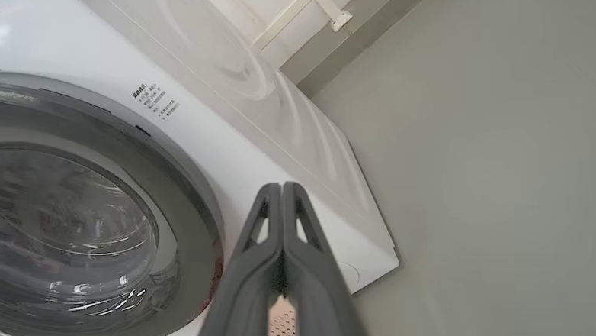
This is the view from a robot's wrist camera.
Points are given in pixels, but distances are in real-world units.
Between pixel <120, 9> and pixel <62, 334>, the distance is 0.55 m.
The scene depth at pixel <577, 227> is 0.52 m.
Pixel <567, 248> is at a depth of 0.51 m.
The segment joining pixel <577, 227> and pixel <427, 272> has a length of 0.22 m.
Pixel <552, 27> has a depth from the camera of 0.77 m.
From the camera's viewpoint, the closer of pixel <120, 9> and pixel <62, 334> is pixel <120, 9>.
As the crow flies, pixel <567, 248> to pixel <220, 37> is 0.62 m.
